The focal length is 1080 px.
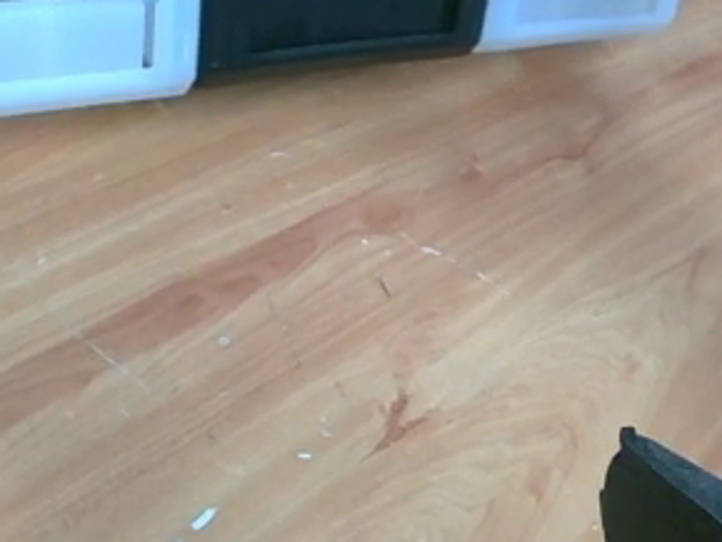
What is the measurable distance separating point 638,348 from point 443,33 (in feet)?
0.45

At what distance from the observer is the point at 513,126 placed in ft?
1.41

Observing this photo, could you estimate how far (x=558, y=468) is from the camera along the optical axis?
356 millimetres

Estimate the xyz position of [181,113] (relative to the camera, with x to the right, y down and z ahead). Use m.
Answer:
(-0.058, -0.050, 0.344)

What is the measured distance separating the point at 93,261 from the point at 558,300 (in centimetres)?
17.4

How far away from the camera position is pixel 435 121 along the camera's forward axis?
40.6cm

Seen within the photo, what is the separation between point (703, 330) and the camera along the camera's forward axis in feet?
1.41

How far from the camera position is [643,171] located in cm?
46.0

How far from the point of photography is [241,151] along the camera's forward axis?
0.35 meters

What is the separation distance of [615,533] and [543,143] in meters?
0.30

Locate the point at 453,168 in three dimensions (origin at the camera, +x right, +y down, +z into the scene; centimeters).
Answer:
(3.3, -3.7, 39.9)

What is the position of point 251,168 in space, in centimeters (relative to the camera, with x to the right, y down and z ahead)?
(-3.6, -3.3, 34.8)

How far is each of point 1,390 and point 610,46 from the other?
0.33m

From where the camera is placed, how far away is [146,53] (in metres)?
0.30

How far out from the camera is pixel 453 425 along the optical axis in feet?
1.12

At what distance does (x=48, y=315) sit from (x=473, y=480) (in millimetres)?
139

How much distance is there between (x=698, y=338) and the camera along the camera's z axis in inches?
16.80

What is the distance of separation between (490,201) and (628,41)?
0.15 metres
